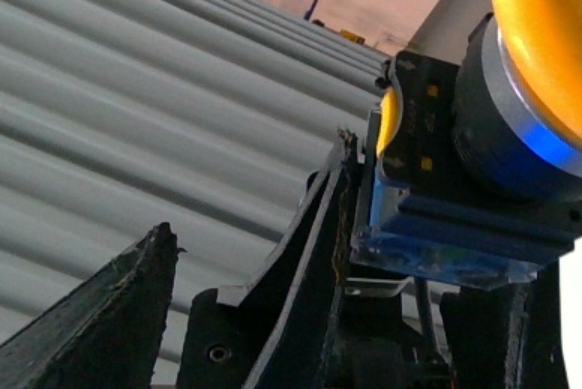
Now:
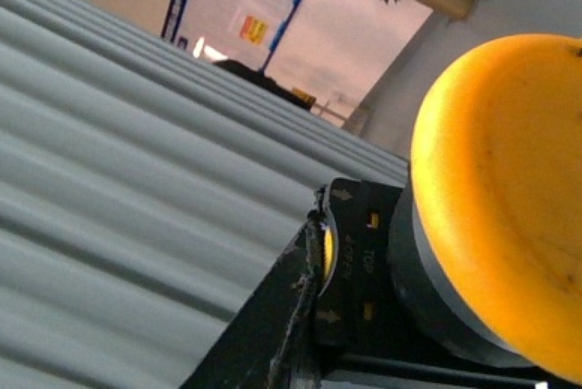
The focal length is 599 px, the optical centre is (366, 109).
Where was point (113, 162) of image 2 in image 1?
[175, 99]
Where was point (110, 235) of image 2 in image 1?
[177, 168]
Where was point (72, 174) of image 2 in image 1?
[138, 112]
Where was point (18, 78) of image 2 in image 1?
[79, 21]
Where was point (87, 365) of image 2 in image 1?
hidden
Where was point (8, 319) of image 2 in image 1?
[90, 247]
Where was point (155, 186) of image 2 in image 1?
[216, 121]
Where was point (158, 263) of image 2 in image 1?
[224, 194]
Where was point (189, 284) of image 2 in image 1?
[256, 213]
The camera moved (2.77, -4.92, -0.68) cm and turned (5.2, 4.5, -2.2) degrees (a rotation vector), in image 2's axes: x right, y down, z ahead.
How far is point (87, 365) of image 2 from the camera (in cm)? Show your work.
In image 1: hidden, so can't triangulate
Depth ≈ 140.7 cm
